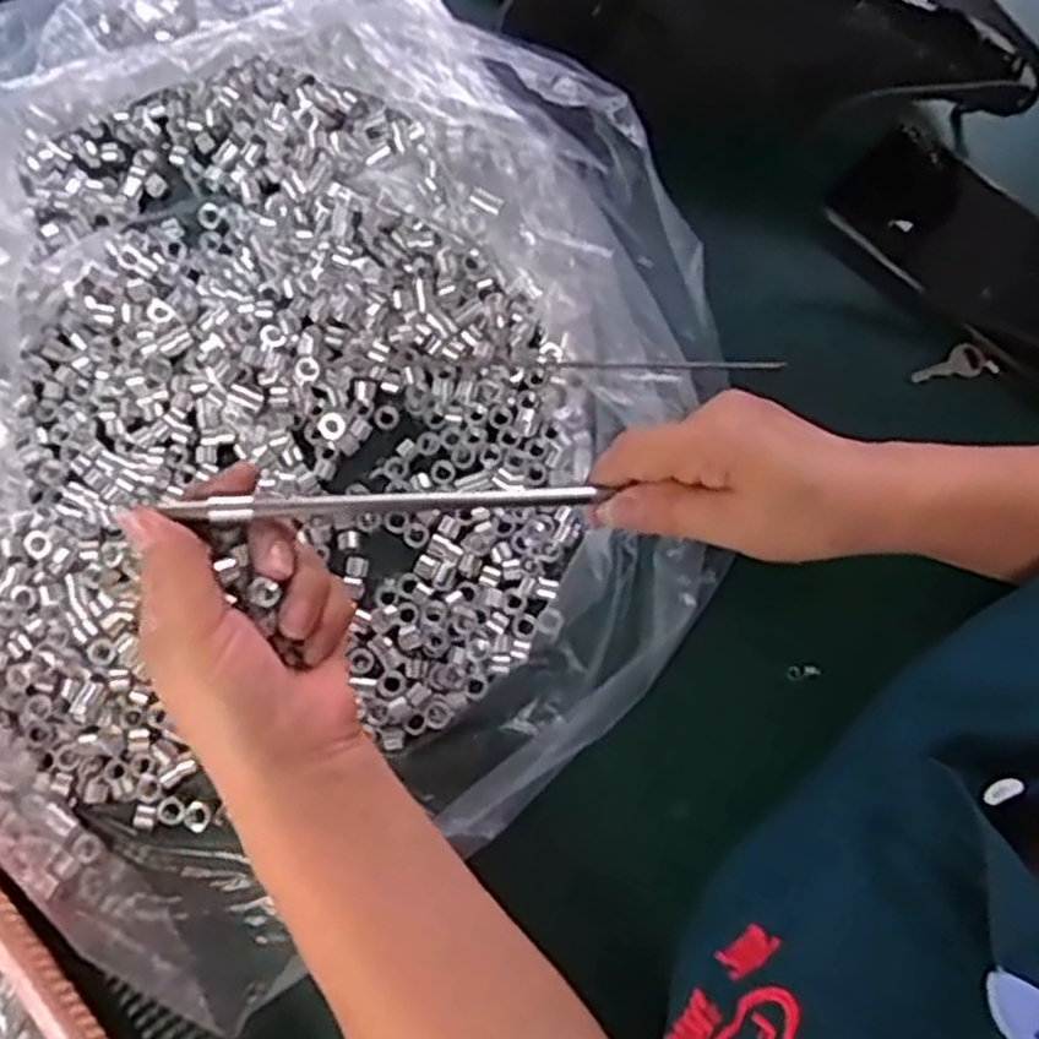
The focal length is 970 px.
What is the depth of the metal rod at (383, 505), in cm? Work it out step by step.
Edges: (162, 513), (603, 499)
True span: about 18.5 cm
Apparent span = sqrt((603 - 162)^2 + (513 - 499)^2) = 441 px
Depth = focal length * true span / apparent span = 970 * 18.5 / 441 = 40.7 cm
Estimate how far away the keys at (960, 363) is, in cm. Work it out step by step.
Edges: (909, 378), (998, 366)
True span: about 4.7 cm
Apparent span = sqrt((998 - 909)^2 + (378 - 366)^2) = 90 px
Depth = focal length * true span / apparent span = 970 * 4.7 / 90 = 50.7 cm
